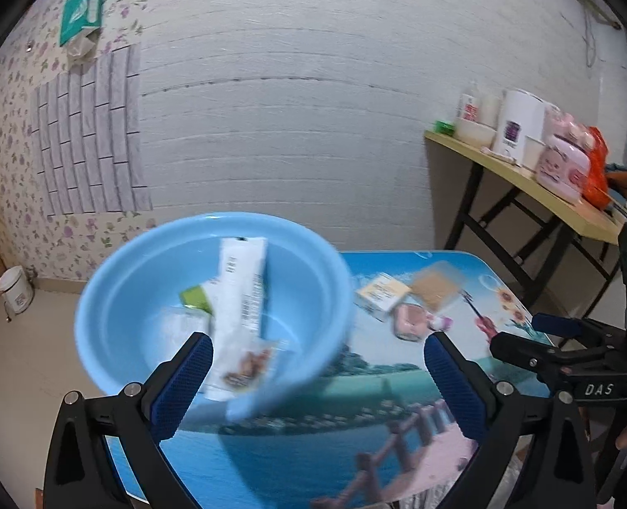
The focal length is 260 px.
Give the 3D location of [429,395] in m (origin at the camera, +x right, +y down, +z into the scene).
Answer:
(0.118, 0.145, 0.213)

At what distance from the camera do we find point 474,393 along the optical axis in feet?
0.199

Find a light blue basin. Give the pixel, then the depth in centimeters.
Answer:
(123, 312), 20.8 centimeters

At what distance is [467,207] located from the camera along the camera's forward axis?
28.30 inches

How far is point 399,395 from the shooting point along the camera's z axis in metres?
0.217

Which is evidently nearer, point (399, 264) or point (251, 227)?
point (251, 227)

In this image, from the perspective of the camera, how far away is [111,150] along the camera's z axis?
608mm

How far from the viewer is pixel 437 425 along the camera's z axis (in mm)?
184

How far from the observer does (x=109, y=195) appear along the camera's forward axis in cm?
69.7

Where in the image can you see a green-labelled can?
(193, 297)

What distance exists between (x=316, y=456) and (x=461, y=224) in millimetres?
817

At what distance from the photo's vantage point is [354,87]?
0.606 metres

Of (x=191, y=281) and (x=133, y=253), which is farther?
(x=191, y=281)

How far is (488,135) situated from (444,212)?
0.381 meters

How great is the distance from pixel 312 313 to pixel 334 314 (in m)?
0.072

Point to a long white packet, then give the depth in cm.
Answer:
[239,295], 25.2 cm

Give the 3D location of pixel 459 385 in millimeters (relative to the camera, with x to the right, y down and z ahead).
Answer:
(51, 46, 70)

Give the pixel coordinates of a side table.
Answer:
(526, 187)

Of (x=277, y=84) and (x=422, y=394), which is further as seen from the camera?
(x=277, y=84)

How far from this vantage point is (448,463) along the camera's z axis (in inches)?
5.83

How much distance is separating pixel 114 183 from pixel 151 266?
714 millimetres
